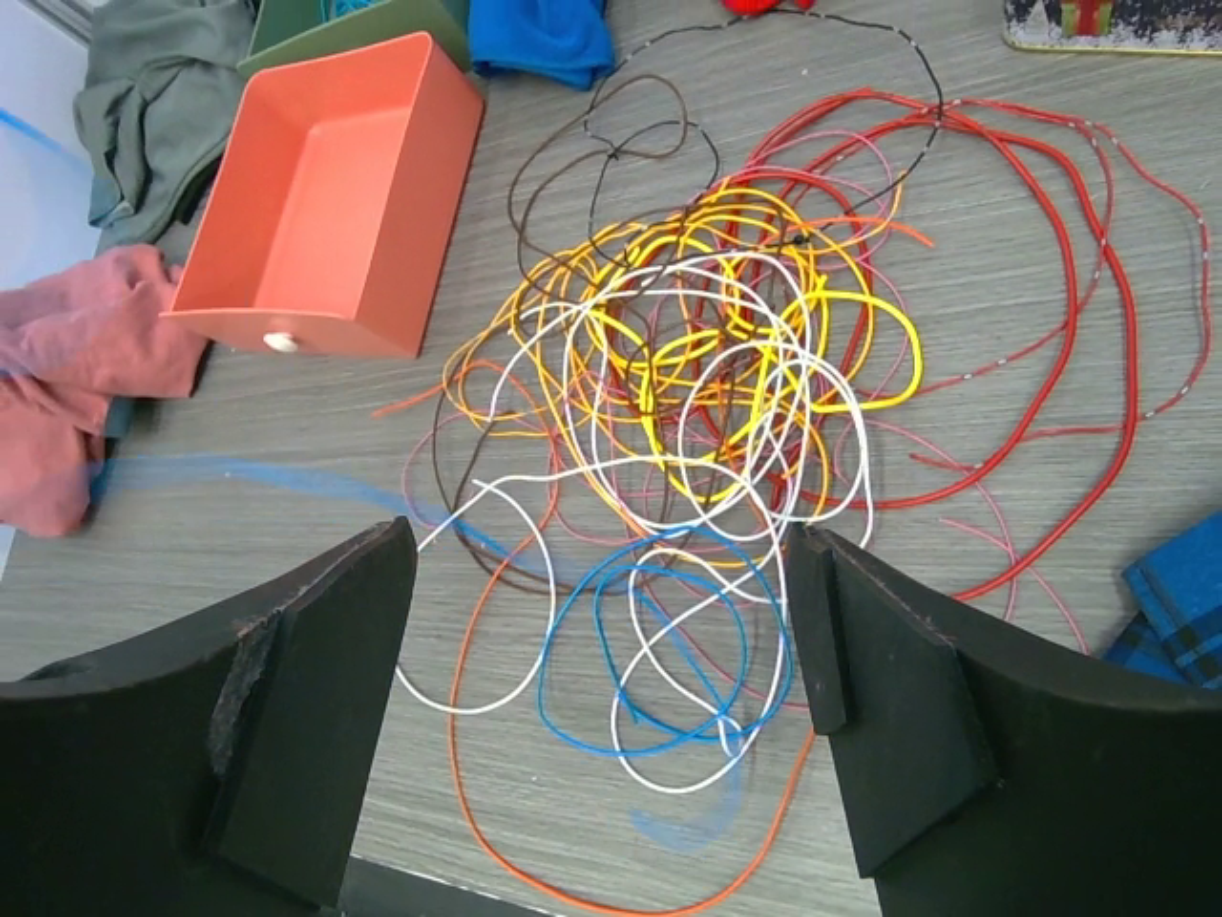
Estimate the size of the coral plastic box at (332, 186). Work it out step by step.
Actual size ~ 20.8 cm
Opposite edges: (288, 351), (371, 47)
Size in pixels = sqrt((371 - 288)**2 + (351 - 47)**2) = 315 px
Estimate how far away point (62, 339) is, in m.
0.532
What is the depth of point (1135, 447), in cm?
28.9
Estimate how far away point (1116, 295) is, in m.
0.306
